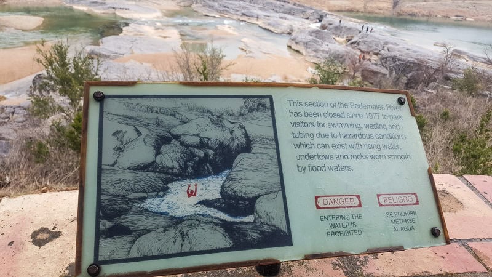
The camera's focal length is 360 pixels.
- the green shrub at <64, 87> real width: 0.88 metres.
